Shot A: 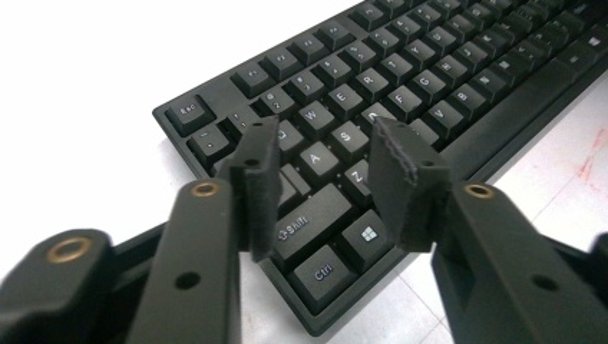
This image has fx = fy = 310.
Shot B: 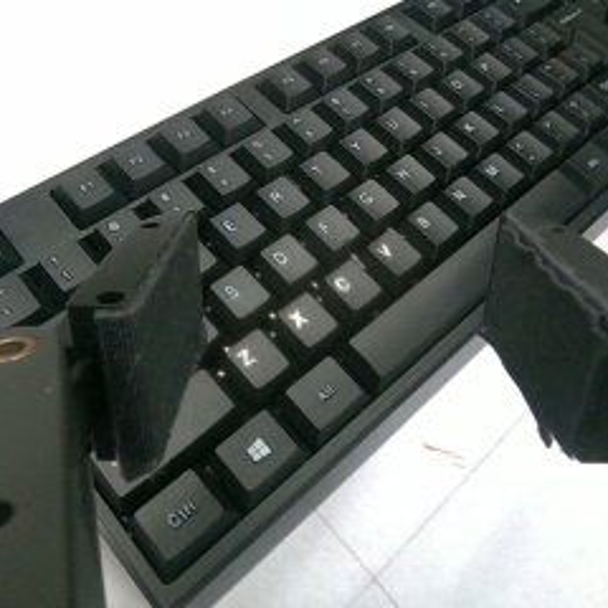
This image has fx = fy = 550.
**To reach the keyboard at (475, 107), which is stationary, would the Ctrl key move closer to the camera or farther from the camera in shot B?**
farther

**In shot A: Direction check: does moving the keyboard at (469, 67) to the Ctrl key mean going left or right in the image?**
left

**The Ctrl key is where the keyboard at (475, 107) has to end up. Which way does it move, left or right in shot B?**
left

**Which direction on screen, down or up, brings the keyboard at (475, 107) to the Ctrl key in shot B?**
down

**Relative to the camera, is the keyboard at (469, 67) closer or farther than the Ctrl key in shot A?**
farther

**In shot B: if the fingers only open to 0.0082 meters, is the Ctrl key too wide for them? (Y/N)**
Y

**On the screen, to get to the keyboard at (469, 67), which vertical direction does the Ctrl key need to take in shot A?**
up

